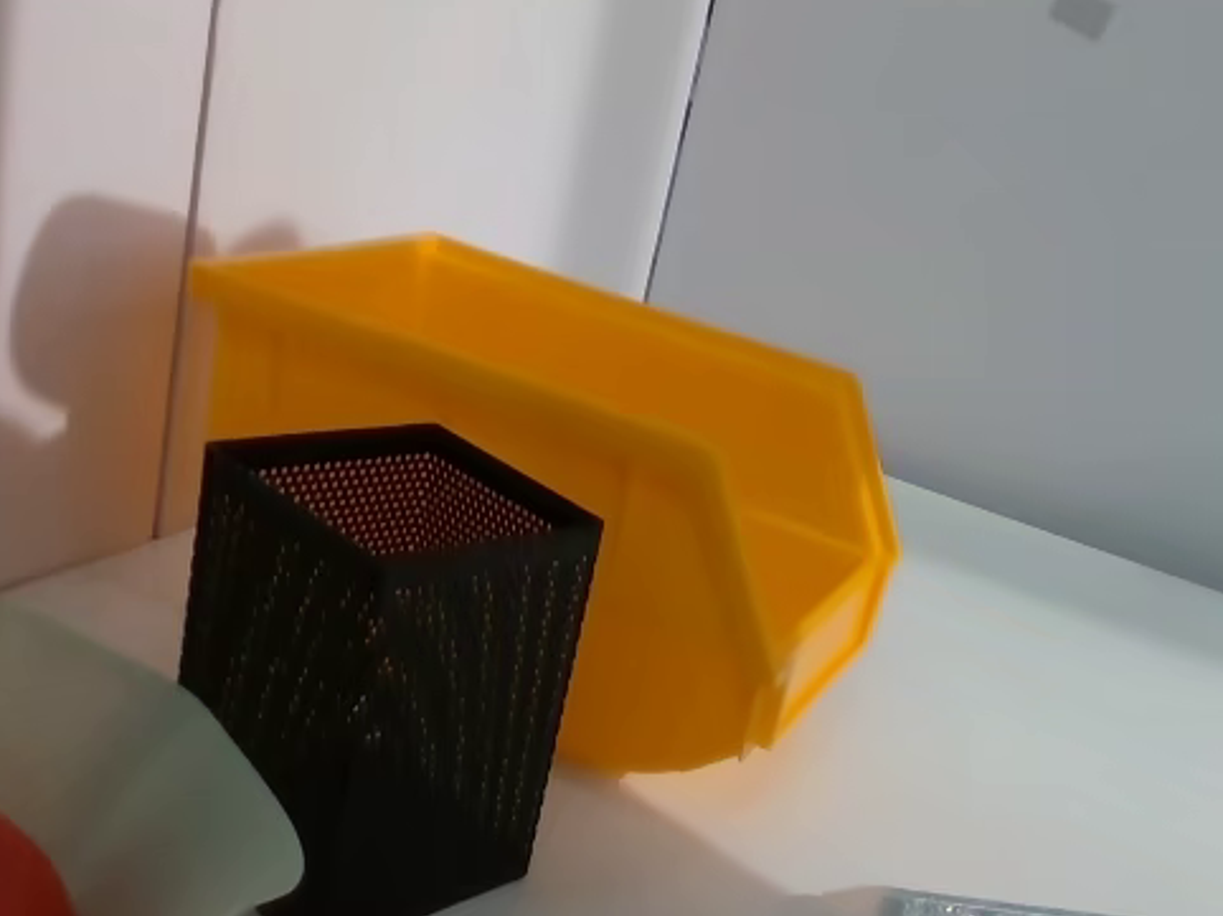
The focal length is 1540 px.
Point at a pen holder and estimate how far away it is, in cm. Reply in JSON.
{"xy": [389, 587], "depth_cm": 34.4}
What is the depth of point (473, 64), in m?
0.659
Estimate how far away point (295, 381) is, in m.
0.481
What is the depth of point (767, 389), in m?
0.555
